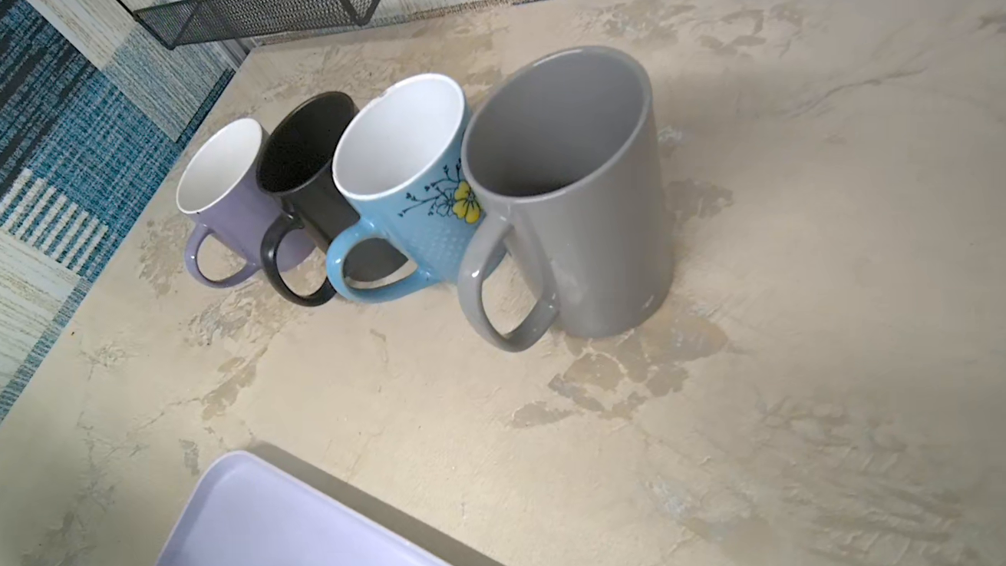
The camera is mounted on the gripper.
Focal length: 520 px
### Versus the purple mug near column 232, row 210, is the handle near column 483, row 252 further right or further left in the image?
right

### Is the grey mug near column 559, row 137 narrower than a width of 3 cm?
no

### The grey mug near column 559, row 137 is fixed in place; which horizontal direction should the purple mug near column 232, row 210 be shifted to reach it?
right

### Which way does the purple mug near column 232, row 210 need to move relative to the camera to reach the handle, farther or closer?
closer

